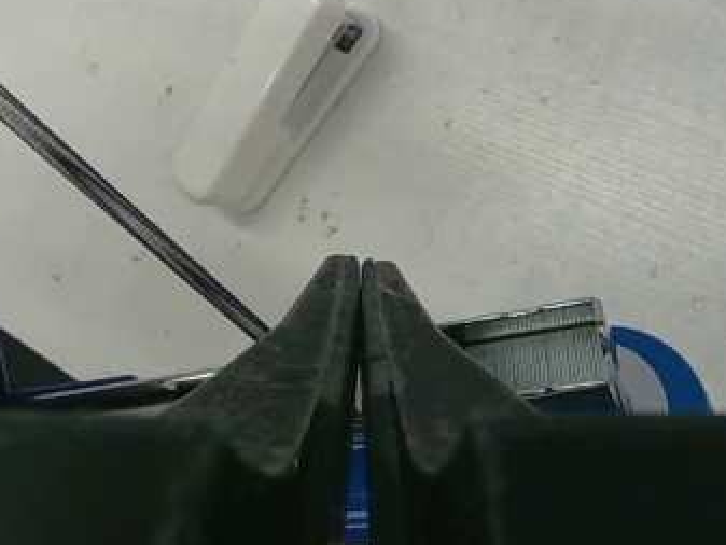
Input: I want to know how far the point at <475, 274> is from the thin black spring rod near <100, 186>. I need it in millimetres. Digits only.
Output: 192
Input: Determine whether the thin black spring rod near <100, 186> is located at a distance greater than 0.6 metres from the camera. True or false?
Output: False
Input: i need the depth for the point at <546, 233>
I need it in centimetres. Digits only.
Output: 31.7
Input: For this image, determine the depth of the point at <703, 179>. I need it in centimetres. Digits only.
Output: 29.4
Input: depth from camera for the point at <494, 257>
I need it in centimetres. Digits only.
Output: 32.5
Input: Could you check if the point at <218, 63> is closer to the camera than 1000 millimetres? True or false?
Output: True
